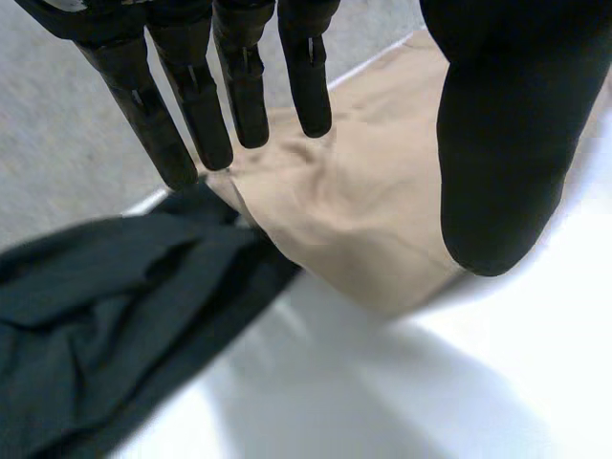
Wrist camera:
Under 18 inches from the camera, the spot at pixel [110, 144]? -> no
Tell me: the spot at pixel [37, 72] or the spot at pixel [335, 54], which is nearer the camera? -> the spot at pixel [37, 72]
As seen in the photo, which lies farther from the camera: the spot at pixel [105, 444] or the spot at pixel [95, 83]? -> the spot at pixel [95, 83]
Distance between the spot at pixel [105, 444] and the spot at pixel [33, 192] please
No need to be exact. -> 20 inches
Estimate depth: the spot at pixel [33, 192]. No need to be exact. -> 22 inches
